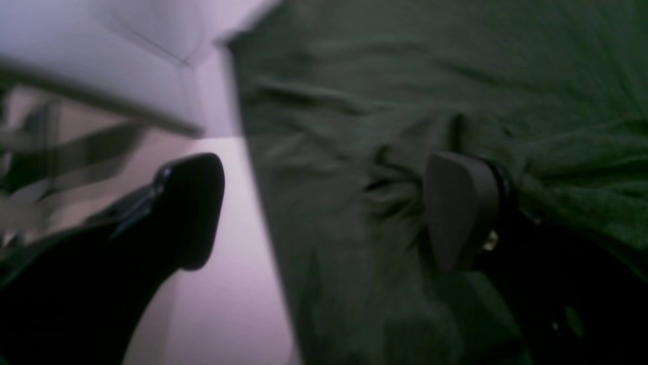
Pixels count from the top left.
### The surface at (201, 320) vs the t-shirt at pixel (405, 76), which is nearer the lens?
t-shirt at pixel (405, 76)

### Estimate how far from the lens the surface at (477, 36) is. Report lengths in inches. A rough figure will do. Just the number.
8

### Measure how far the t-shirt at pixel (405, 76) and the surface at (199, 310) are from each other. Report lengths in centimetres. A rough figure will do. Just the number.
33

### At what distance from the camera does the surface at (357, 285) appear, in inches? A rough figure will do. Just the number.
9

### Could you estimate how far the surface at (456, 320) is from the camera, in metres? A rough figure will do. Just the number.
0.19

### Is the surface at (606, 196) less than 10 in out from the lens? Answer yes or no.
yes

